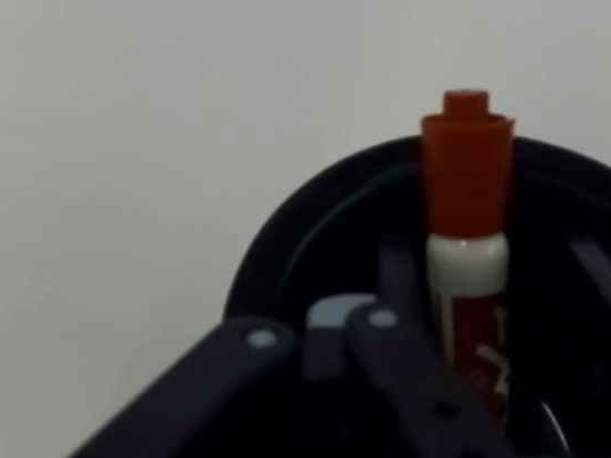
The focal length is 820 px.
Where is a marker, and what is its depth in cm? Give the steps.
Position in the image: (464, 134)
Edge pixels: (426, 255), (507, 255)
Span in pixels = 507 - 426 = 81 px
Real span ~ 1.6 cm
Distance = focal length * real span / span in pixels = 820 * 1.6 / 81 = 16.2 cm
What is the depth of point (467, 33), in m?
0.330
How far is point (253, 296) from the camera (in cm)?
15.2
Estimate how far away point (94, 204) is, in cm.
26.8
